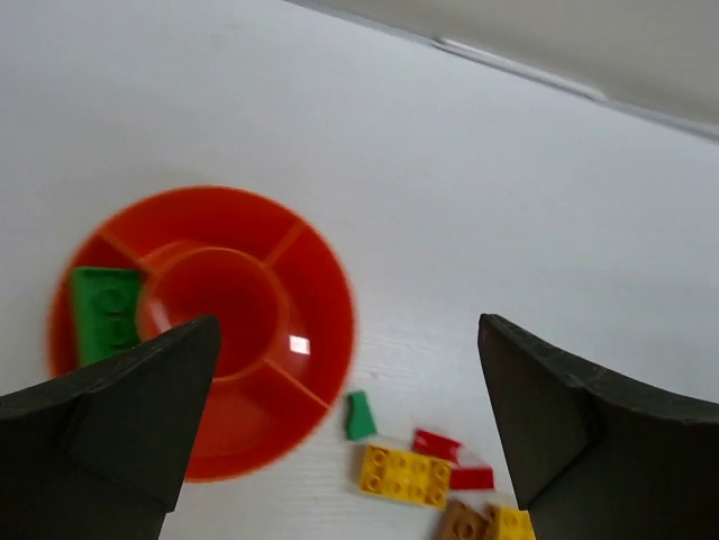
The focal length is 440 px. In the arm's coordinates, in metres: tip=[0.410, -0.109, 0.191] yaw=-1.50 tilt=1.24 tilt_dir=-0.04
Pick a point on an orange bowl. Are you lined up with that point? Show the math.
Orange bowl: at (328, 295)
Spot straight below the gripper: (278, 379)
Gap right in the picture ≈ 0.016 m
Gap up in the picture ≈ 0.038 m
Picture right, in the arm's axes = (cos(yaw), sin(yaw)) = (cos(-1.50), sin(-1.50)) = (0.071, -0.997)
Picture up, in the arm's axes = (-sin(yaw), cos(yaw)) = (0.997, 0.071)
Move = gap right * picture right + gap up * picture up = 0.016 * (0.071, -0.997) + 0.038 * (0.997, 0.071) = (0.039, -0.013) m
Goal = tip + move = (0.410, -0.109) + (0.039, -0.013) = (0.449, -0.122) m
Distance to move = sqrt(0.039^2 + (-0.013)^2) = 0.041 m
Lined up (within 0.02 m)? 0.041 >= 0.02, so no
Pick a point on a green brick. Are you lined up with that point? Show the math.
Green brick: at (107, 309)
Spot straight below the gripper: (278, 379)
Gap right in the picture ≈ -0.092 m
Gap up in the picture ≈ 0.019 m
Picture right, in the arm's axes = (cos(yaw), sin(yaw)) = (cos(-1.50), sin(-1.50)) = (0.071, -0.997)
Picture up, in the arm's axes = (-sin(yaw), cos(yaw)) = (0.997, 0.071)
Move = gap right * picture right + gap up * picture up = -0.092 * (0.071, -0.997) + 0.019 * (0.997, 0.071) = (0.012, 0.093) m
Goal = tip + move = (0.410, -0.109) + (0.012, 0.093) = (0.422, -0.016) m
Distance to move = sqrt(0.012^2 + 0.093^2) = 0.094 m
Lined up (within 0.02 m)? 0.094 >= 0.02, so no
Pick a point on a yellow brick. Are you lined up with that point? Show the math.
Yellow brick: at (404, 476)
Spot straight below the gripper: (278, 379)
Gap right in the picture ≈ 0.088 m
Gap up in the picture ≈ -0.065 m
Picture right, in the arm's axes = (cos(yaw), sin(yaw)) = (cos(-1.50), sin(-1.50)) = (0.071, -0.997)
Picture up, in the arm's axes = (-sin(yaw), cos(yaw)) = (0.997, 0.071)
Move = gap right * picture right + gap up * picture up = 0.088 * (0.071, -0.997) + (-0.065) * (0.997, 0.071) = (-0.059, -0.092) m
Goal = tip + move = (0.410, -0.109) + (-0.059, -0.092) = (0.351, -0.201) m
Distance to move = sqrt((-0.059)^2 + (-0.092)^2) = 0.109 m
Lined up (within 0.02 m)? 0.109 >= 0.02, so no
